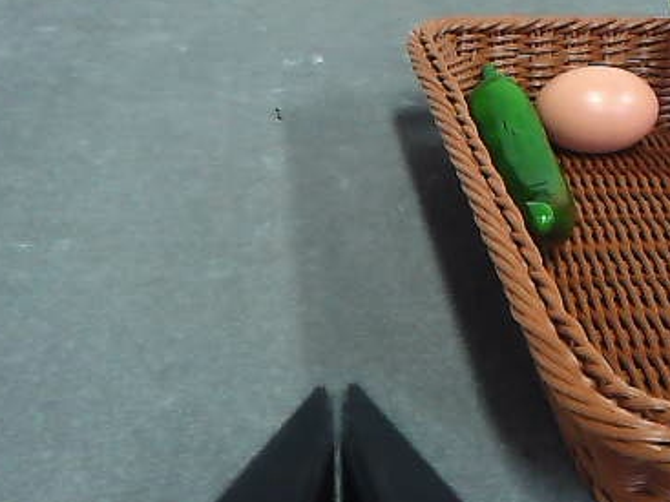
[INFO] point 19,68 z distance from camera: 54.3cm
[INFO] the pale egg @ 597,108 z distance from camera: 42.5cm
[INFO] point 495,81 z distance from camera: 42.7cm
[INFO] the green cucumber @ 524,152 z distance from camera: 36.7cm
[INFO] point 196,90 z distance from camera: 52.3cm
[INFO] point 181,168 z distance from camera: 44.2cm
